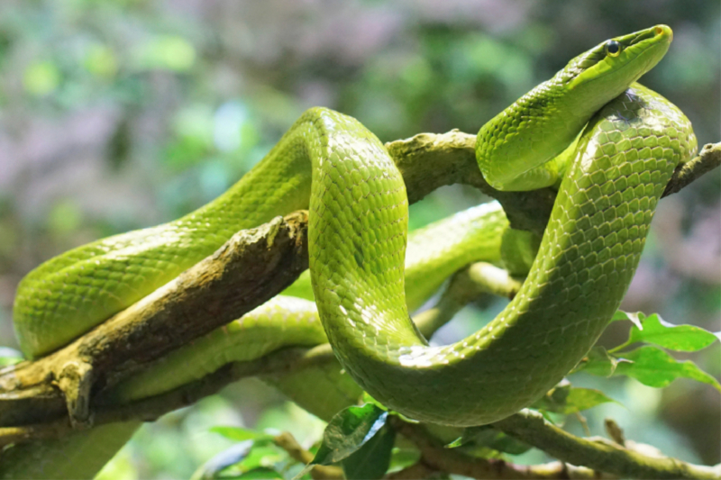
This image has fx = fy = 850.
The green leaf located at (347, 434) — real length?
4.3 cm.
